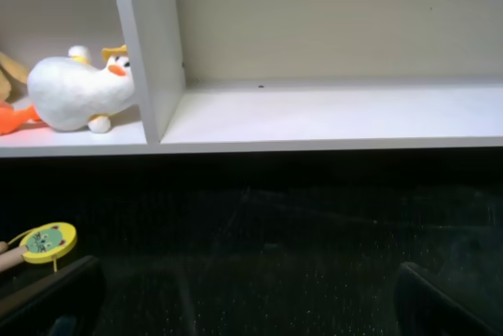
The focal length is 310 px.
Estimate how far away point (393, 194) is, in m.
0.362
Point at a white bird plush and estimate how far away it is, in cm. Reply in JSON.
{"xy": [79, 93], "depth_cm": 31.1}
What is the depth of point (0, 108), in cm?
34.0
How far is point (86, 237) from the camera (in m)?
0.319
